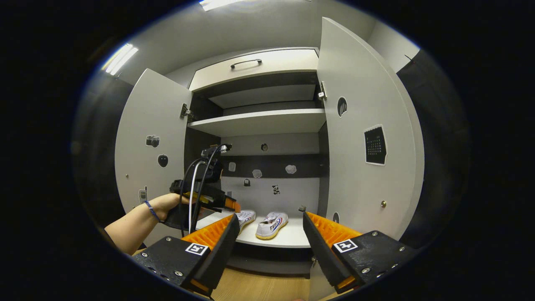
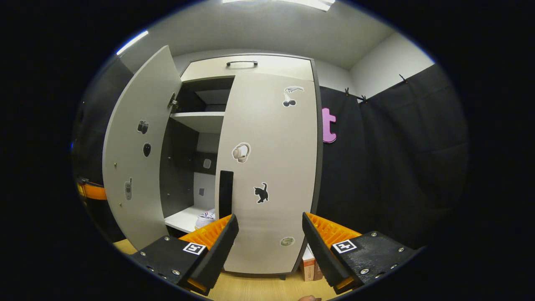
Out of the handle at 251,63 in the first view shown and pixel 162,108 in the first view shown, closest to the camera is pixel 162,108 in the first view shown.
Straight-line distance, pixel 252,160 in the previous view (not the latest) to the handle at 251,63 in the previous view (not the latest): 0.46 metres.
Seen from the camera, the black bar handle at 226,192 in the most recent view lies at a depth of 0.22 metres.
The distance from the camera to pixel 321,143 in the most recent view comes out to 0.25 metres.
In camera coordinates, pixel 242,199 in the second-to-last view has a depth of 0.60 metres.
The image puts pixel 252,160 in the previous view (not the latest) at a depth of 0.60 metres.
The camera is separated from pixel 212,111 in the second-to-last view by 0.56 metres.
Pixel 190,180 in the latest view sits 0.52 metres from the camera.
